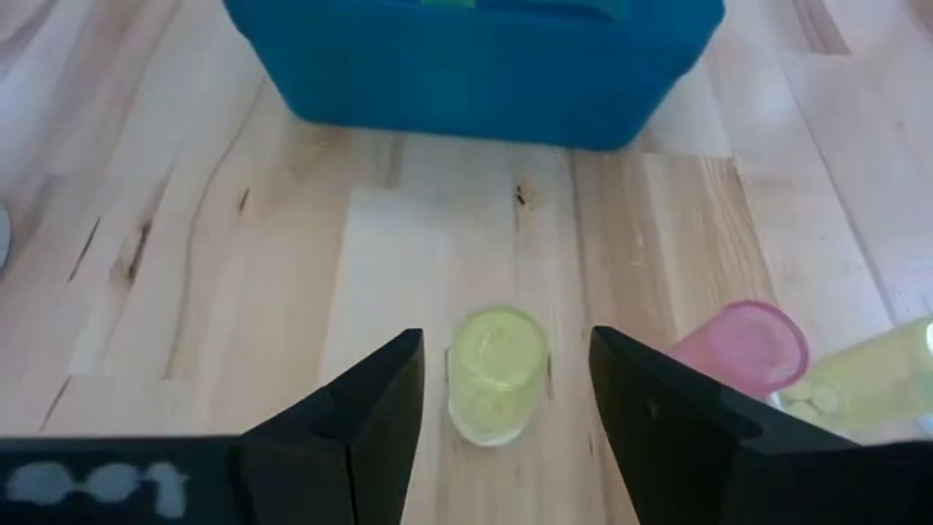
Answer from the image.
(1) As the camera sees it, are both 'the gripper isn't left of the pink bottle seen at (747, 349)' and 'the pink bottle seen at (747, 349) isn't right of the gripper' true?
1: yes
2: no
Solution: 2
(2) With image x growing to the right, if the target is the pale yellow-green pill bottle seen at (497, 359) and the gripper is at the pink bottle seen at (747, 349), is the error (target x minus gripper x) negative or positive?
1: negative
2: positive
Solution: 1
